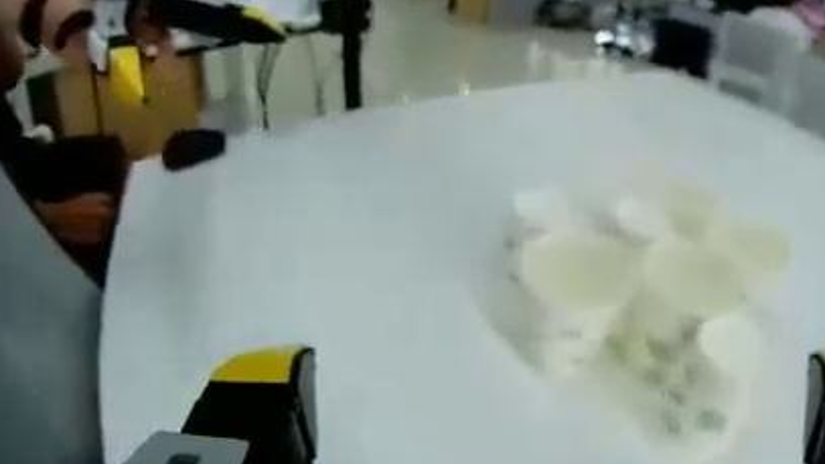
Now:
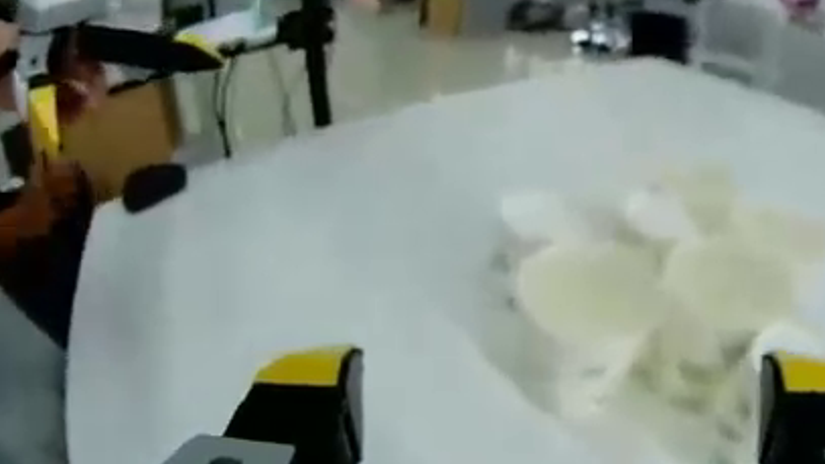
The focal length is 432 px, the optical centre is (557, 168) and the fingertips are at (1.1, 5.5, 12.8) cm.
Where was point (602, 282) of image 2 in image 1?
[590, 266]
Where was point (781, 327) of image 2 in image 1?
[728, 316]
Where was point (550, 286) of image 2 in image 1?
[548, 267]
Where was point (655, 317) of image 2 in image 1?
[628, 298]
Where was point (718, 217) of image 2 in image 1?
[697, 224]
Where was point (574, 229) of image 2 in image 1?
[573, 223]
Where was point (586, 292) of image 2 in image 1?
[577, 274]
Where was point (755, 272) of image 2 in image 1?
[717, 271]
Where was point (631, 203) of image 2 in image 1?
[621, 204]
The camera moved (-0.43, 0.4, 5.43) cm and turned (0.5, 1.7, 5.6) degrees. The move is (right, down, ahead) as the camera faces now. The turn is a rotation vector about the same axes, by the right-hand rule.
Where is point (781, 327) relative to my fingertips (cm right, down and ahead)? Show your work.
Same point in image 1: (728, 316)
Lens distortion: too large to triangulate
Depth ≈ 17.5 cm
Right of the camera ≈ 10.6 cm
Down from the camera ≈ 7.6 cm
Offset = (right, down, depth) - fingertips = (10.6, 7.6, 17.5) - (1.1, 5.5, 12.8) = (9.5, 2.1, 4.7) cm
Between the fingers? no
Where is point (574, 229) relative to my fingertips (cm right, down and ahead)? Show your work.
Same point in image 1: (573, 223)
Lens distortion: small
Corrected for the turn = (573, 223) rotated by (-0.5, -1.7, -5.6) degrees = (566, 226)
Parallax in x = 566 - 574 = -8 px, too small to triangulate
Depth ≈ 25.2 cm
Right of the camera = (x - centre x) · depth / focal length = (574 - 557) · 25.2 / 432 = 1.0 cm
Down from the camera = (y - centre y) · depth / focal length = (229 - 168) · 25.2 / 432 = 3.6 cm
Offset = (right, down, depth) - fingertips = (1.0, 3.6, 25.2) - (1.1, 5.5, 12.8) = (-0.1, -1.9, 12.4) cm
Between the fingers? no
